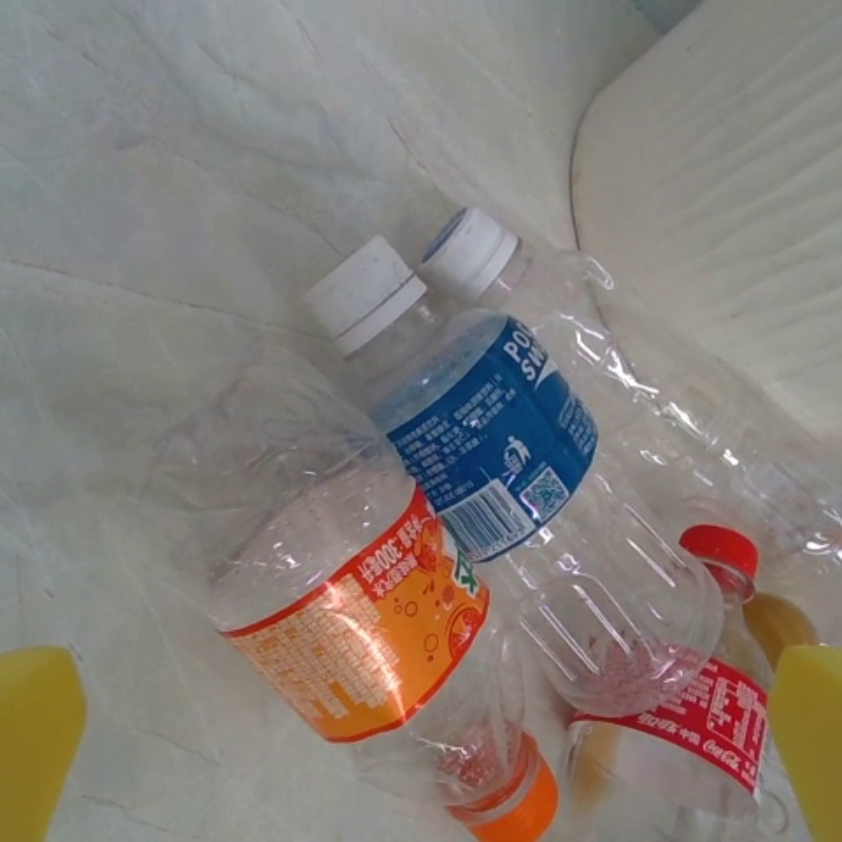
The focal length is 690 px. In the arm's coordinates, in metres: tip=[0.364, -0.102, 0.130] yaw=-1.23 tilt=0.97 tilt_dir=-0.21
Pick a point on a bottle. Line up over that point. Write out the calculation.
Bottle: pixel (483, 416)
Going straight down, the gripper lands at: (164, 670)
Error right in the image: about 0.055 m
Error up in the image: about 0.062 m
Image right, in the arm's axes = (cos(yaw), sin(yaw)) = (cos(-1.23), sin(-1.23)) = (0.334, -0.942)
Image up, in the arm's axes = (-sin(yaw), cos(yaw)) = (0.942, 0.334)
Move = error right * image right + error up * image up = 0.055 * (0.334, -0.942) + 0.062 * (0.942, 0.334) = (0.077, -0.031) m
Target = tip + move = (0.364, -0.102) + (0.077, -0.031) = (0.441, -0.133) m
Length of the move = sqrt(0.077^2 + (-0.031)^2) = 0.083 m
Lined up before the move (within 0.02 m)? 0.083 >= 0.02, so no
